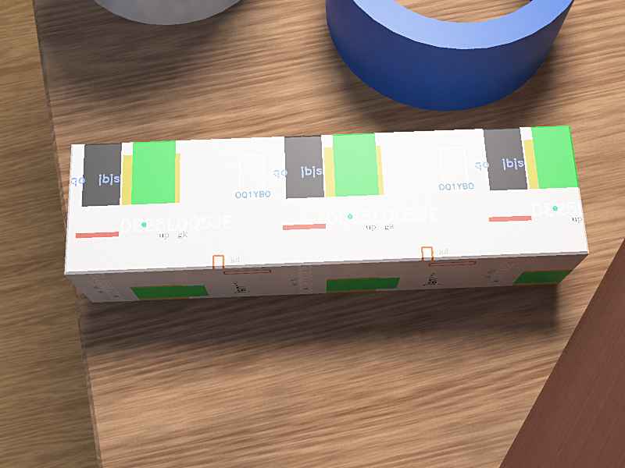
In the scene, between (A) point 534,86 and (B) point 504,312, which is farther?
(A) point 534,86

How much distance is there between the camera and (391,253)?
0.287m

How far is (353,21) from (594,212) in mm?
118

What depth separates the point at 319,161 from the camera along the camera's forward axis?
29.8 centimetres

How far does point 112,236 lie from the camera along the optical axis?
29.0 centimetres

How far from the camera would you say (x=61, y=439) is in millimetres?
1049

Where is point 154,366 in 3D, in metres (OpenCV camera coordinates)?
(-0.058, 0.048, 0.315)

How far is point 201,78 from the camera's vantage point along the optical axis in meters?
0.353

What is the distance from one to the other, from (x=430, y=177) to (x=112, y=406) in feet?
0.458

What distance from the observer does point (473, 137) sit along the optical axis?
0.301 metres

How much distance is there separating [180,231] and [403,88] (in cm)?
10.8

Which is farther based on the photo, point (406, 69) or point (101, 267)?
point (406, 69)

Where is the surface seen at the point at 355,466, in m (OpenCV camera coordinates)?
(0.015, 0.082, 0.304)

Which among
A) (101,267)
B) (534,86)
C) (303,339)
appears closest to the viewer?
(101,267)

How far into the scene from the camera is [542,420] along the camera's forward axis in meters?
0.276

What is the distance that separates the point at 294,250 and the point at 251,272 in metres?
0.017

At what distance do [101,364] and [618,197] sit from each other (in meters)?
0.206

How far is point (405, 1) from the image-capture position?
364mm

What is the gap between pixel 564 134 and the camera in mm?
301

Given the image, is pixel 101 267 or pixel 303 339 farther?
pixel 303 339

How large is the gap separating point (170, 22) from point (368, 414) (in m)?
0.179

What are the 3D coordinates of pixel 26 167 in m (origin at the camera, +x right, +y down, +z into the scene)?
(-0.386, -0.090, 1.164)

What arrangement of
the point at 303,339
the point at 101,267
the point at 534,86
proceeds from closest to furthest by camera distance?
the point at 101,267, the point at 303,339, the point at 534,86
